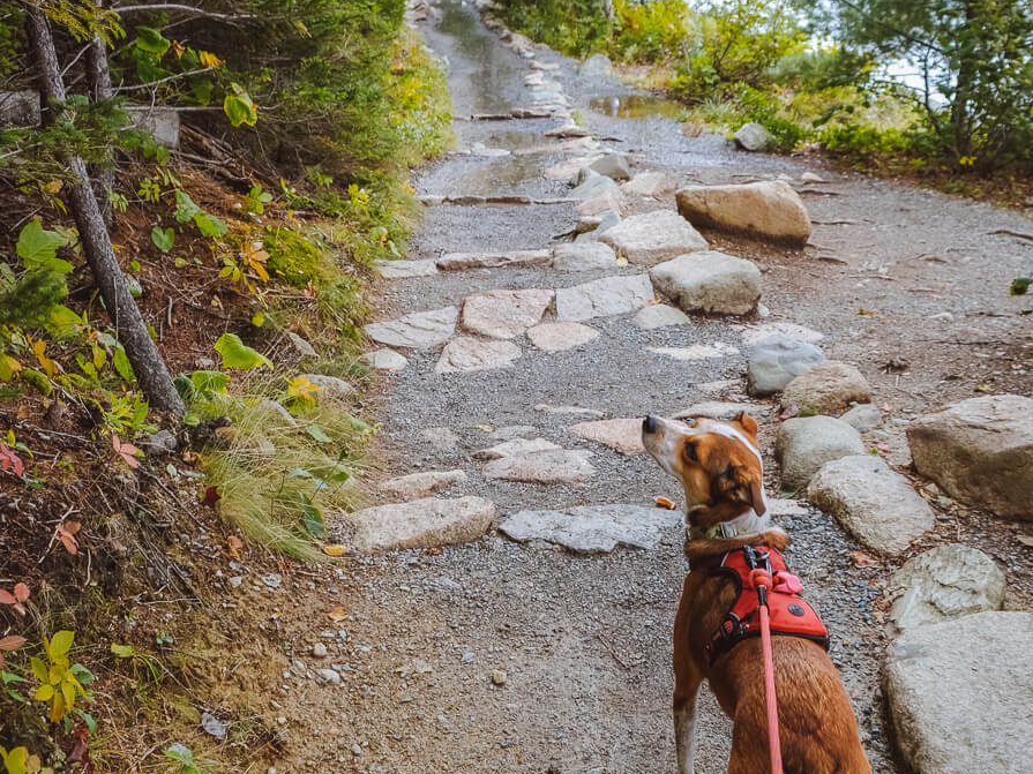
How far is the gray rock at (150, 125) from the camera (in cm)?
550.0
